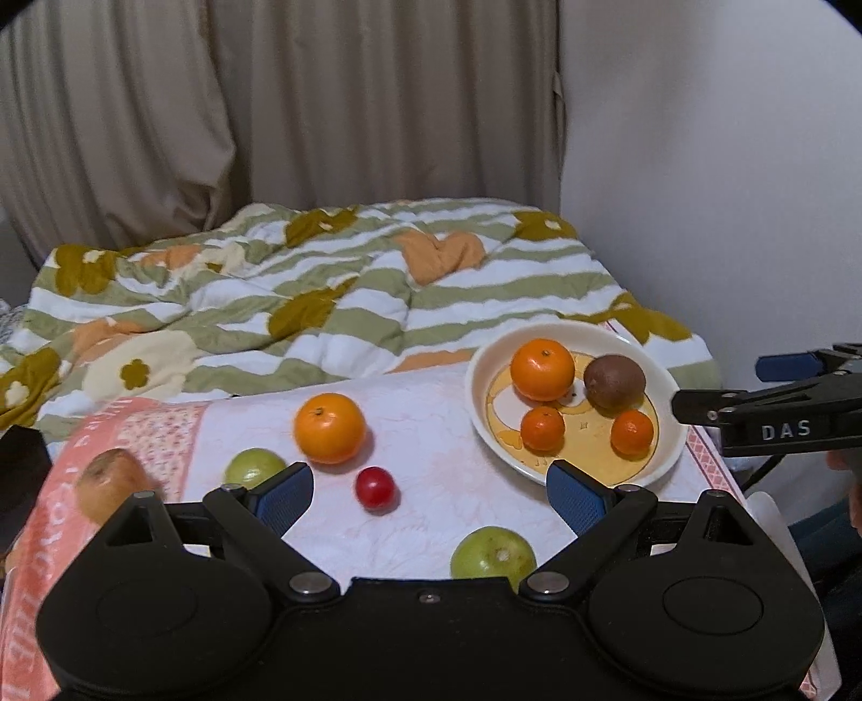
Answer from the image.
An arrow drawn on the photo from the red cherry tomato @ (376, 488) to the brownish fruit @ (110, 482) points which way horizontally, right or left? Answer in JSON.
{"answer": "left"}
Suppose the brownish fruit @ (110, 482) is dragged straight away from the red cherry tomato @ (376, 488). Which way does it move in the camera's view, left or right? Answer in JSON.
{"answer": "left"}
